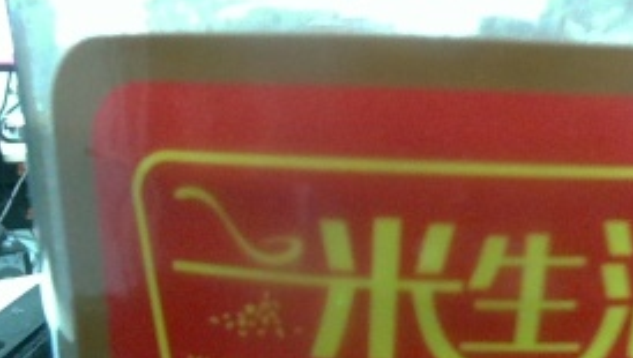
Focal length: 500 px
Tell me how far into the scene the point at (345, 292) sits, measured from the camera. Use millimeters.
The camera is separated from the point at (345, 292) by 32 mm.

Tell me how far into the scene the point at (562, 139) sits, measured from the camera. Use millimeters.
The camera is separated from the point at (562, 139) by 29 mm.

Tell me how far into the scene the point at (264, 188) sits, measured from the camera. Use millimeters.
The camera is separated from the point at (264, 188) by 32 mm.

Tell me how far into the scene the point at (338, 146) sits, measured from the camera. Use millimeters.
The camera is separated from the point at (338, 146) by 31 mm.

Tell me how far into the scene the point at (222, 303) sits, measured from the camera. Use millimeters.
The camera is separated from the point at (222, 303) by 35 mm.

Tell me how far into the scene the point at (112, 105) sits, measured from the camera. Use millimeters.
The camera is separated from the point at (112, 105) by 35 mm.

